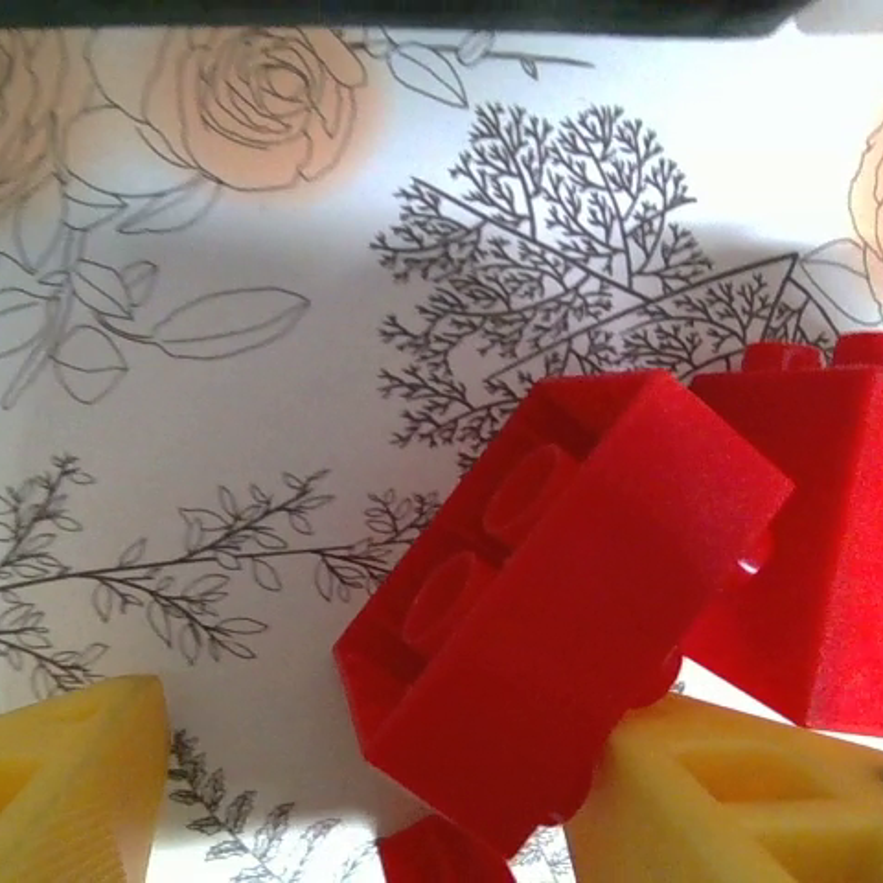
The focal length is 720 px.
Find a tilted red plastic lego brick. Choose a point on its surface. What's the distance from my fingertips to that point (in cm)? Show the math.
Where the fingertips would meet: pixel (360, 704), depth ~ 9.4 cm
Tilted red plastic lego brick: pixel (561, 589), depth ~ 6.8 cm
Forward = object depth - fingertip depth = 6.8 - 9.4 = -2.6 cm
Right of the fingertips ~ 1.9 cm
Down from the fingertips ~ -2.0 cm
Distance = sqrt(forward**2 + right**2 + down**2) = sqrt((-2.6)**2 + 1.9**2 + (-2.0)**2) = 3.8 cm
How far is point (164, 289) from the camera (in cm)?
9.3
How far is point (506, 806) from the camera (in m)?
0.069
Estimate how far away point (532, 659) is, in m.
0.068
